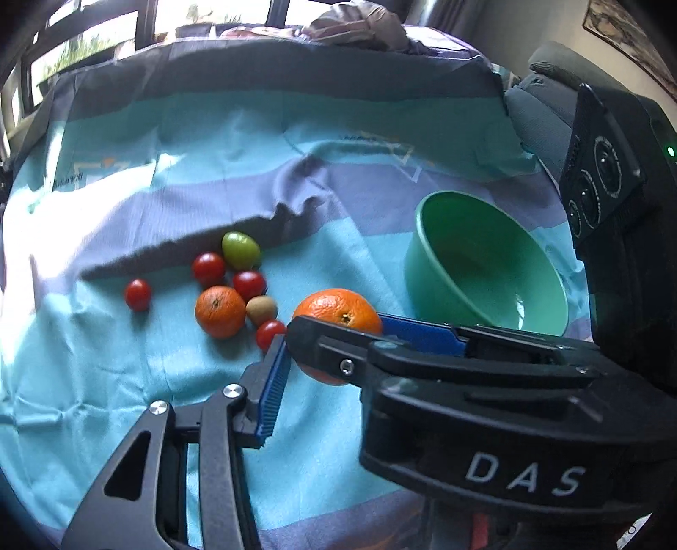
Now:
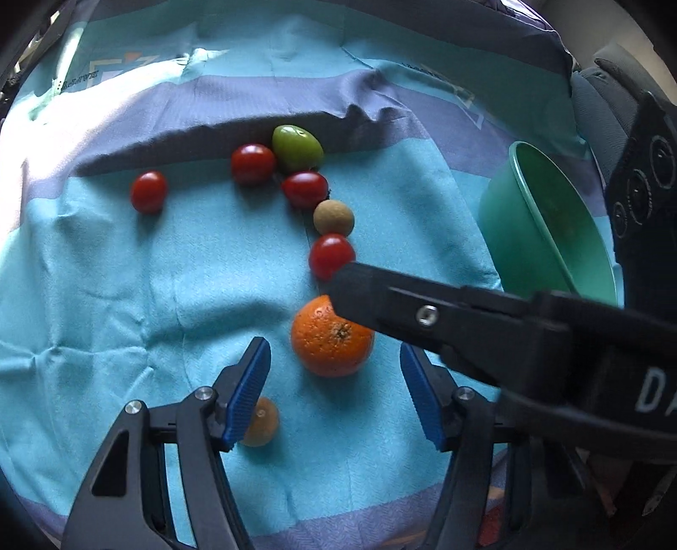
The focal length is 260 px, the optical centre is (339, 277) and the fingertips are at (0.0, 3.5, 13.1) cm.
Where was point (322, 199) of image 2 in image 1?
[258, 294]
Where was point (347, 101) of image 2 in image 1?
[276, 200]
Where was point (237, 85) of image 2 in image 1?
[194, 194]
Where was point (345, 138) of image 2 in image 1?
[278, 233]
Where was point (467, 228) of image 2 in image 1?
[379, 291]
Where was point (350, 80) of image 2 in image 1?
[282, 174]
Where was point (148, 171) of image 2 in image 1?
[134, 279]
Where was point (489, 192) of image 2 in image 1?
[410, 248]
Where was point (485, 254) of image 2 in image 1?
[397, 309]
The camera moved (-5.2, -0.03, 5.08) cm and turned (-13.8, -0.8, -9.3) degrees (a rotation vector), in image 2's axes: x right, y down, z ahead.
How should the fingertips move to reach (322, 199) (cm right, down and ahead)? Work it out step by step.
Same point in image 1: (258, 294)
Lens distortion: small
Without the rotation = (258, 294) rotated by (13.8, 0.8, 9.3) degrees = (264, 218)
Shift in x = 264 - 322 = -58 px
Pixels from centre = 264 - 339 = -75 px
Depth = (focal length * move right - pixels from centre * move ahead) / shift = (260 * (-5.2) - (-75) * 5.08) / (-58) = (-1352 - (-381)) / (-58) = -971 / (-58) = 16.7 cm
Right of the camera ~ -1.1 cm
Down from the camera ~ -5.2 cm
Offset = (right, down, depth) - fingertips = (-1.1, -5.2, 16.7) - (0.0, 3.5, 13.1) = (-1.1, -8.7, 3.6) cm
Between the fingers? no
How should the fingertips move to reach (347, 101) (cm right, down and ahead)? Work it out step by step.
Same point in image 1: (276, 200)
Lens distortion: too large to triangulate
Estimated depth ~ 18.6 cm
Right of the camera ~ 0.7 cm
Down from the camera ~ -15.0 cm
Offset = (right, down, depth) - fingertips = (0.7, -15.0, 18.6) - (0.0, 3.5, 13.1) = (0.7, -18.5, 5.5) cm
Between the fingers? no
